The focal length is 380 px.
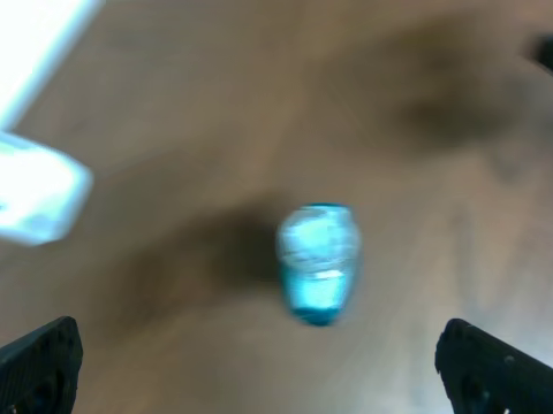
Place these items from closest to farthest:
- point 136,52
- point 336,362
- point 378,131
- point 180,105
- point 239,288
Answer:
point 336,362
point 239,288
point 378,131
point 180,105
point 136,52

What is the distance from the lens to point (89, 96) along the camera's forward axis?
44.1 centimetres

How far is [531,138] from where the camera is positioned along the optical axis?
0.36 meters

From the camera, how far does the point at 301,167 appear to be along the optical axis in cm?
37.7

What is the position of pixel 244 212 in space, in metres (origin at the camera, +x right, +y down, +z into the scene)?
(-0.032, 0.005, 0.369)

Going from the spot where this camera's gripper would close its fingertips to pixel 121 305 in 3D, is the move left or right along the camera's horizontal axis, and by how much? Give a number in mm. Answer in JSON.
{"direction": "left", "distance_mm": 144}

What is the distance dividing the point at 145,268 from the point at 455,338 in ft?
1.06

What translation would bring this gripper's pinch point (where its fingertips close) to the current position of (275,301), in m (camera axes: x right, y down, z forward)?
(0.005, 0.052, 0.243)

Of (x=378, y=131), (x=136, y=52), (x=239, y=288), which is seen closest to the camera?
(x=239, y=288)

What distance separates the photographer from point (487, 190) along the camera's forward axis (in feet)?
1.15

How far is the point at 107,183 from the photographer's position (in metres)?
0.40

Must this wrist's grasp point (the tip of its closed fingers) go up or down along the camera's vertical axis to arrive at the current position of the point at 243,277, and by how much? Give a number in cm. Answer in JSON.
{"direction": "down", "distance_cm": 3.2}

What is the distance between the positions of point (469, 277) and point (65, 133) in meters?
0.45

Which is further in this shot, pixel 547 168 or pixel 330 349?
pixel 547 168

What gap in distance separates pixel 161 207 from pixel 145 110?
123 mm

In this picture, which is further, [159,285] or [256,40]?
[256,40]

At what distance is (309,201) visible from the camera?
364 mm

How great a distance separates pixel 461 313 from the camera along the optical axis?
12.55 inches

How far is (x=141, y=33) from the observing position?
46.2cm

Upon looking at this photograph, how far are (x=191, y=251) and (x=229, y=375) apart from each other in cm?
11.9

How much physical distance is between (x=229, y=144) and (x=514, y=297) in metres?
0.29

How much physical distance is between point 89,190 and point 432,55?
395 millimetres

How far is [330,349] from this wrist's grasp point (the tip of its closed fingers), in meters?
0.25

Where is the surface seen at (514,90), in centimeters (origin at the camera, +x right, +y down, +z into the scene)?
(23.3, -11.5, 37.8)

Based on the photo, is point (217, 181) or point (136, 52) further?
point (136, 52)

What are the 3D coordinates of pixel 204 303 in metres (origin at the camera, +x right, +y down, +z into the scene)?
(-0.067, 0.089, 0.344)

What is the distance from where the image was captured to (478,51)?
39.6 centimetres
